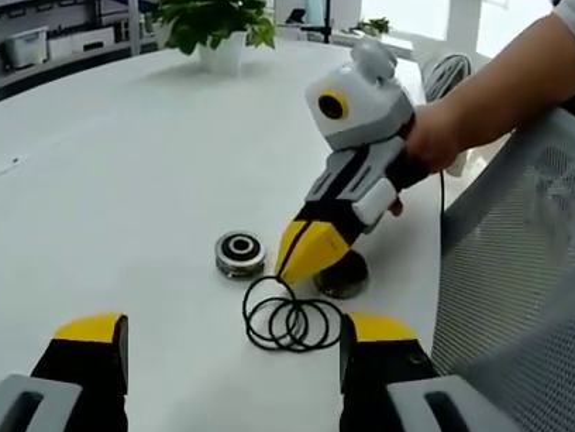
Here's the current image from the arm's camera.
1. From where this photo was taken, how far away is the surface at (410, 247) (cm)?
28.9 cm
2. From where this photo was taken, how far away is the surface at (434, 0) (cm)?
370.6 cm
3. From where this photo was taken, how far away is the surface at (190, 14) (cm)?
64.4 cm
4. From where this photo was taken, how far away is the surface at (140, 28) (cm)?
203.1 cm
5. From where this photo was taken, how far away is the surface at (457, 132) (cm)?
24.5 cm
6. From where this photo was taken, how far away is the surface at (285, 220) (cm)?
30.1 cm
